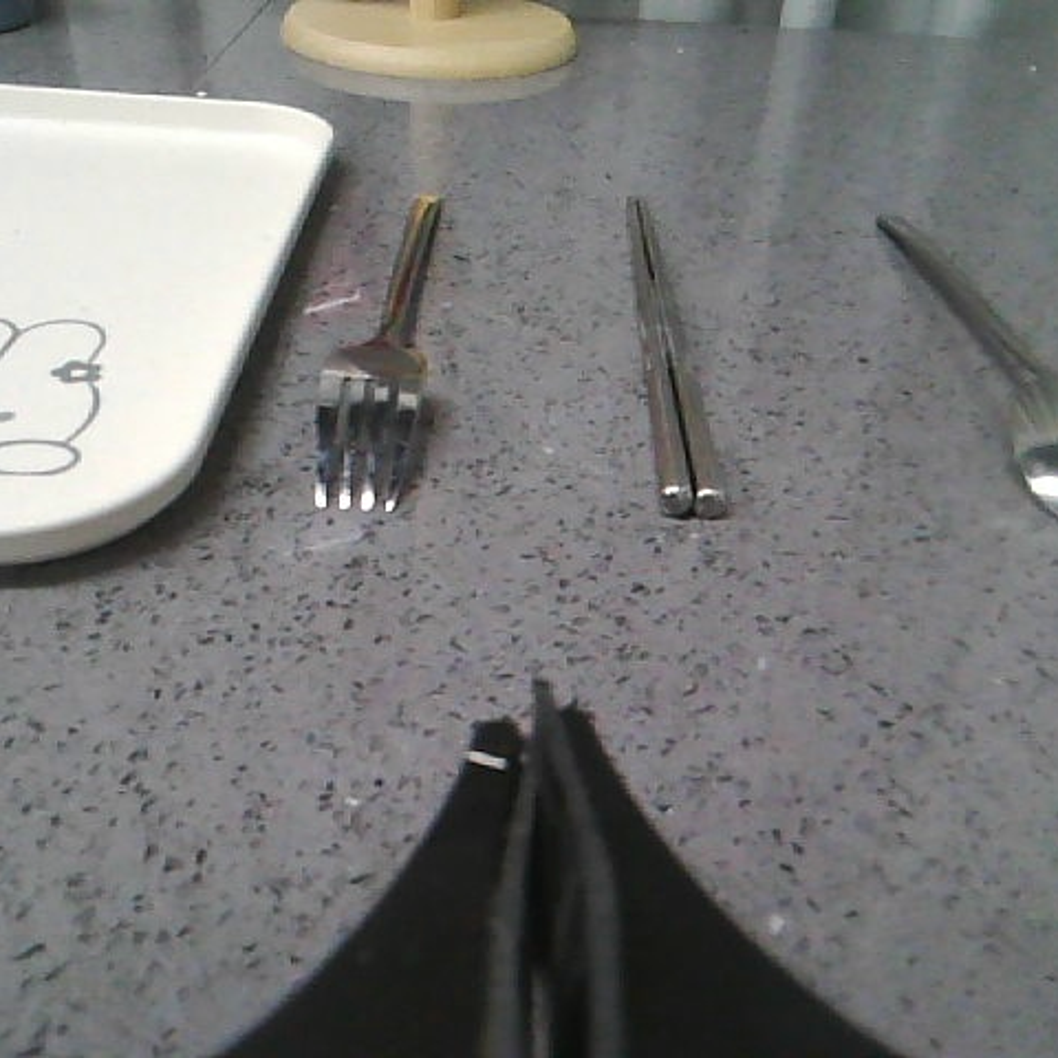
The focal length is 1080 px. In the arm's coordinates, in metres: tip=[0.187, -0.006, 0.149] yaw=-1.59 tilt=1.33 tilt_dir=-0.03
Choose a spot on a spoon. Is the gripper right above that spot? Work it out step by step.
Spoon: pixel (1043, 397)
Spot straight below the gripper: (541, 1028)
Gap right in the image ≈ 0.133 m
Gap up in the image ≈ 0.170 m
Image right, in the arm's axes = (cos(yaw), sin(yaw)) = (cos(-1.59), sin(-1.59)) = (-0.019, -1.000)
Image up, in the arm's axes = (-sin(yaw), cos(yaw)) = (1.000, -0.019)
Move = gap right · image right + gap up · image up = 0.133 · (-0.019, -1.000) + 0.170 · (1.000, -0.019) = (0.167, -0.136) m
New position = tip + move = (0.187, -0.006) + (0.167, -0.136) = (0.354, -0.142) m
Length of the move = √(0.167² + (-0.136)²) = 0.215 m
Lined up (within 0.02 m)? 0.215 ≥ 0.02, so no
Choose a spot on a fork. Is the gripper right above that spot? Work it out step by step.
Fork: pixel (380, 375)
Spot straight below the gripper: (541, 1028)
Gap right in the image ≈ -0.034 m
Gap up in the image ≈ 0.140 m
Image right, in the arm's axes = (cos(yaw), sin(yaw)) = (cos(-1.59), sin(-1.59)) = (-0.019, -1.000)
Image up, in the arm's axes = (-sin(yaw), cos(yaw)) = (1.000, -0.019)
Move = gap right · image right + gap up · image up = -0.034 · (-0.019, -1.000) + 0.140 · (1.000, -0.019) = (0.141, 0.031) m
New position = tip + move = (0.187, -0.006) + (0.141, 0.031) = (0.328, 0.025) m
Length of the move = √(0.141² + 0.031²) = 0.144 m
Lined up (within 0.02 m)? 0.144 ≥ 0.02, so no
